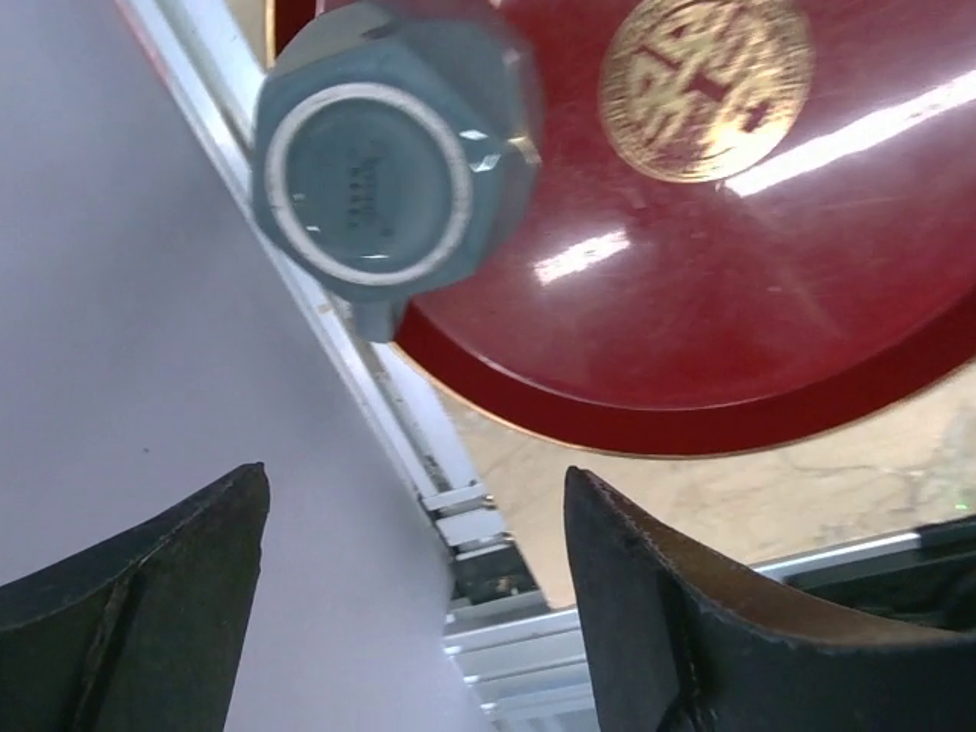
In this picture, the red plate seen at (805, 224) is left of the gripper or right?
right
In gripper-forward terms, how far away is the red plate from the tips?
131 mm
